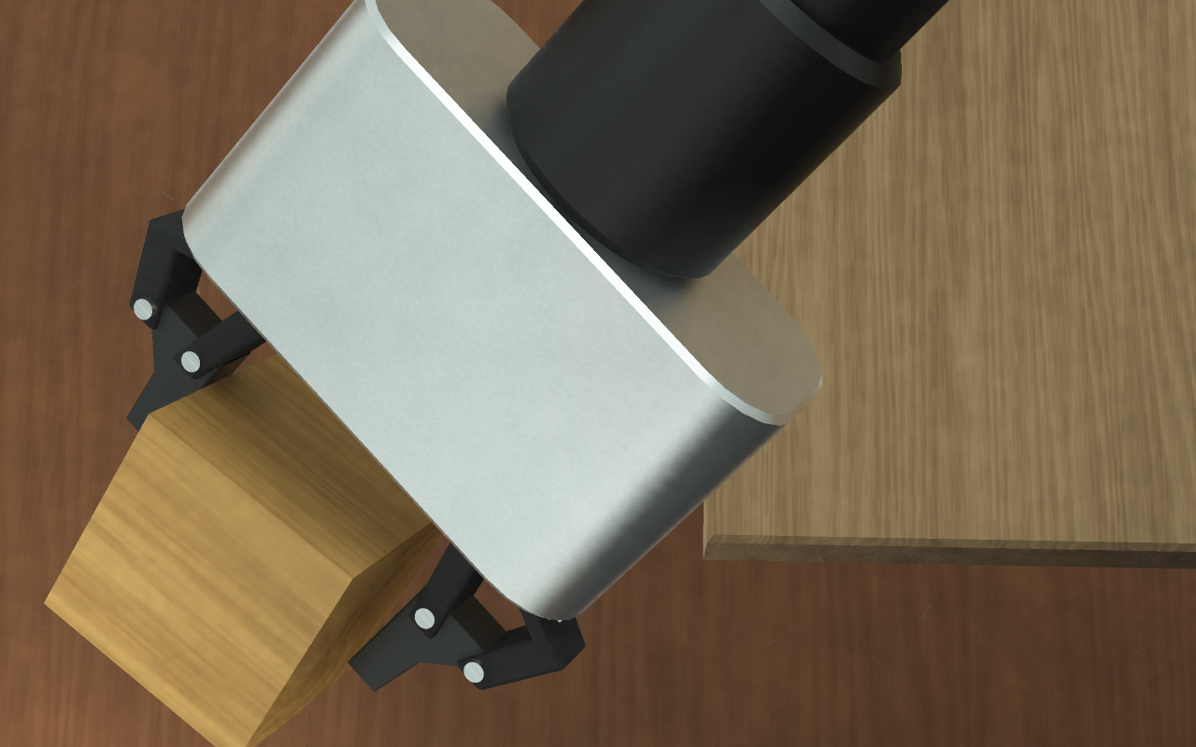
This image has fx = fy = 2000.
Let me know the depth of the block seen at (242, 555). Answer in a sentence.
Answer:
In this image, the depth of the block seen at (242, 555) is roughly 0.402 metres.
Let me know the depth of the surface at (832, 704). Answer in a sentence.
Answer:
In this image, the depth of the surface at (832, 704) is roughly 1.314 metres.
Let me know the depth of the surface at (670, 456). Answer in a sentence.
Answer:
In this image, the depth of the surface at (670, 456) is roughly 0.364 metres.
